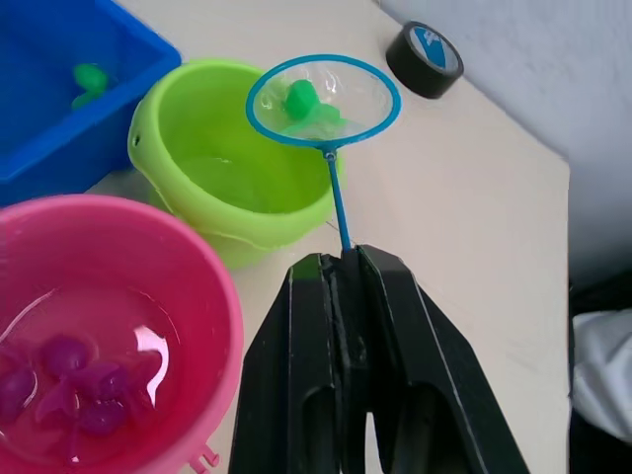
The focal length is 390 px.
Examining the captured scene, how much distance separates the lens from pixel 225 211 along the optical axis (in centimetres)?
18.1

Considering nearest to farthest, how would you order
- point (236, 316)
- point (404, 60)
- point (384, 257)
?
1. point (384, 257)
2. point (236, 316)
3. point (404, 60)

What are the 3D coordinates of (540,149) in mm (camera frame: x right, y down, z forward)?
(323, -122, 552)

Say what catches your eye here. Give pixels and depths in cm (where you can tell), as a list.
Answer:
- pink round plastic bucket (109, 327): 20.1 cm
- small round blue-rimmed net (324, 100)
- lime green round plastic bucket (233, 168): 28.0 cm

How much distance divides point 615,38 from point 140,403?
67.4 cm

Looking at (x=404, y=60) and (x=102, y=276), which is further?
(x=404, y=60)

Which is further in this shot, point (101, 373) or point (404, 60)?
point (404, 60)

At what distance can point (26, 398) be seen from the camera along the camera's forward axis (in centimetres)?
17.3

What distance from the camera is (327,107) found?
0.188 m

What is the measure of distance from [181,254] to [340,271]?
0.390 feet

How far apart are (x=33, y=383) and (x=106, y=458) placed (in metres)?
0.049

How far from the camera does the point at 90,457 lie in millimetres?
173

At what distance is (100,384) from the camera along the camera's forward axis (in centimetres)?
18.3

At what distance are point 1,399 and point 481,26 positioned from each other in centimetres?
66.2

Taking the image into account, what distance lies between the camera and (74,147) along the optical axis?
0.611 feet

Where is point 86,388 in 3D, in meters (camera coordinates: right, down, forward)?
(-0.110, 0.074, 0.182)

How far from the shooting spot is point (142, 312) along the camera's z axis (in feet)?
0.692

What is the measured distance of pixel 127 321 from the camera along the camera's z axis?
0.676 ft
